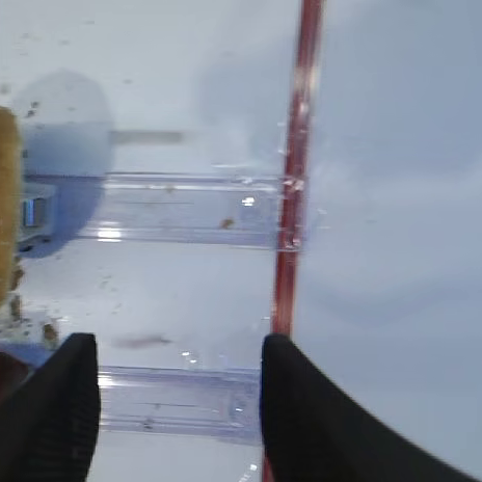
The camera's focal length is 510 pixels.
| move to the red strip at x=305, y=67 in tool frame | Right 6 cm / up 6 cm / forward 16 cm |
